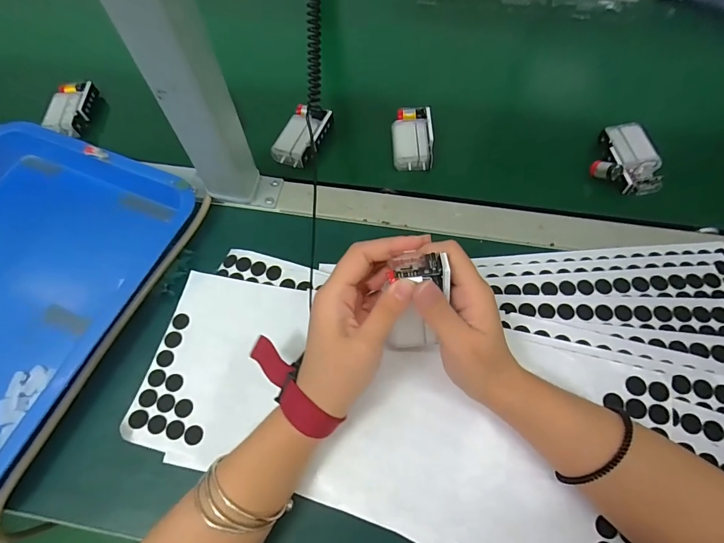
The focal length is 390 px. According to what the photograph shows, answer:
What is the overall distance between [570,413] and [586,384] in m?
0.053

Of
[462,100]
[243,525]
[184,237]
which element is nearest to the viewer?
[243,525]

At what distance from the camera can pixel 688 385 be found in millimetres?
305

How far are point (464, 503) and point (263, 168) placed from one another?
364 mm

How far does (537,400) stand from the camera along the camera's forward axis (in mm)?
261

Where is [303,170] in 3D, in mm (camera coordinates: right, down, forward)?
(-66, -113, 430)

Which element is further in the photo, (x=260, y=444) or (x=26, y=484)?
(x=26, y=484)

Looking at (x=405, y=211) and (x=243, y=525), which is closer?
(x=243, y=525)

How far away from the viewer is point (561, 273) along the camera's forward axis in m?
0.362

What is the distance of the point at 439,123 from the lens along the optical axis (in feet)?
2.432

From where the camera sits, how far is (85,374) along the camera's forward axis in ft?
1.097

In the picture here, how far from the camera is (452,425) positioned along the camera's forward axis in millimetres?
287

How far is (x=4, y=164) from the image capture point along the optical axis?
0.424m

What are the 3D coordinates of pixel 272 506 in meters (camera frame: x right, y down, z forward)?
(-0.059, 0.154, 0.253)

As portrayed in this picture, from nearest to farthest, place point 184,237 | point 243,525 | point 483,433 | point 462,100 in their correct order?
point 243,525, point 483,433, point 184,237, point 462,100

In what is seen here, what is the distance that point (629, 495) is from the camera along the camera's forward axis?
10.29 inches

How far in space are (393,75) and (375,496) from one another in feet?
2.373

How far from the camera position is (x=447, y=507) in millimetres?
270

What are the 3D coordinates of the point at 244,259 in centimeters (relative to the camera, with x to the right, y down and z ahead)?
(-11.4, -1.1, 37.3)

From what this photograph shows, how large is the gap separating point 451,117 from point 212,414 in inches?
25.45

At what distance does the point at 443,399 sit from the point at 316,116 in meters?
0.329

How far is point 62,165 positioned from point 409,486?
477mm

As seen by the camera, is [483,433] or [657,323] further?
[657,323]
